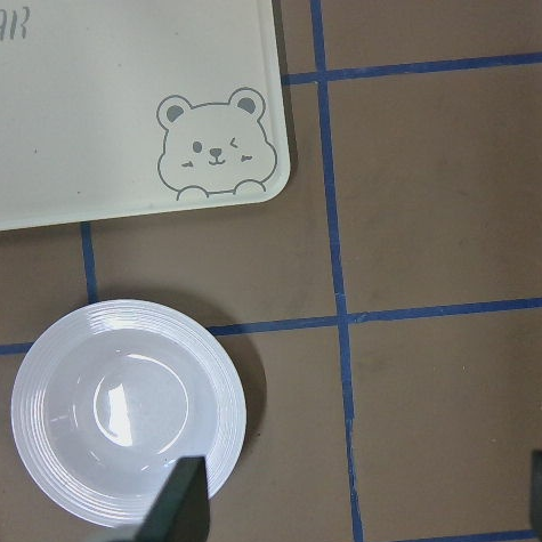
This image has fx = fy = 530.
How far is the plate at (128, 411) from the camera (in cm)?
50.7
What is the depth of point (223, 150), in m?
0.517
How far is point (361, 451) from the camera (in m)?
0.543
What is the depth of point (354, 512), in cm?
54.7
